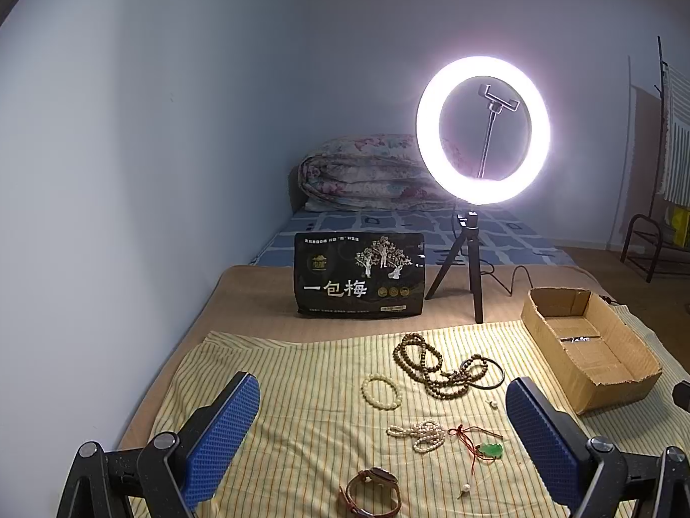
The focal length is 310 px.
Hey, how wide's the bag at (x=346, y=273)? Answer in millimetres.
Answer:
150 mm
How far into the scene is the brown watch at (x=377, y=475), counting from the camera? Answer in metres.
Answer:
0.27 m
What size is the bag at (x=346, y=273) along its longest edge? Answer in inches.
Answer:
9 in
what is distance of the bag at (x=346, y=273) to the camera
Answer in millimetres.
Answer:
538 mm
